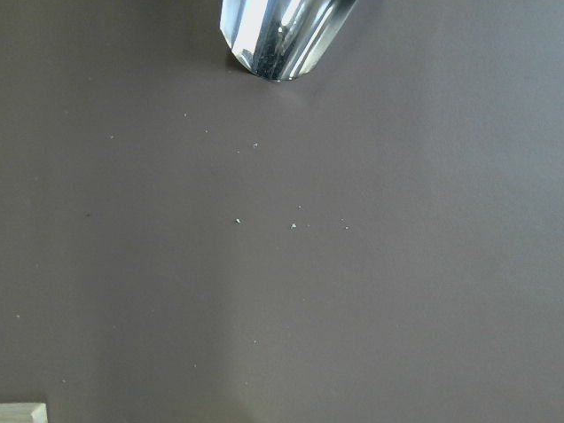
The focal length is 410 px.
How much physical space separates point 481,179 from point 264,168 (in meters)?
0.155

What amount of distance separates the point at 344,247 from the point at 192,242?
109mm

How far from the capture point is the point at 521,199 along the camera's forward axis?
29.4 cm

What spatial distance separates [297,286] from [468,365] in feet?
0.450

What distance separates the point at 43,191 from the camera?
0.294 meters

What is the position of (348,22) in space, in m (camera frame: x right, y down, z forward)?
(0.047, -0.134, 0.291)

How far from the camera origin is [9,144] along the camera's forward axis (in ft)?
0.960

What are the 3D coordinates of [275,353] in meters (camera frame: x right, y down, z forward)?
(-0.005, 0.103, 0.297)

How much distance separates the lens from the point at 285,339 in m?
0.297

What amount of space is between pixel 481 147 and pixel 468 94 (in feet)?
0.128

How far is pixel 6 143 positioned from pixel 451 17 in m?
0.330

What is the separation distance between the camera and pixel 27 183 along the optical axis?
29.4 cm

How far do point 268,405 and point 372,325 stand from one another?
3.76 inches

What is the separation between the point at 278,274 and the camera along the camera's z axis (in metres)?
0.296

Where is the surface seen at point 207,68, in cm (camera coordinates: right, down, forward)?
(-5.3, -10.2, 29.1)

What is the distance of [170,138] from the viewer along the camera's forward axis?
29.3 centimetres

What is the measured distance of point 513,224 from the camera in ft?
0.966

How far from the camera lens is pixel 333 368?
29.8cm
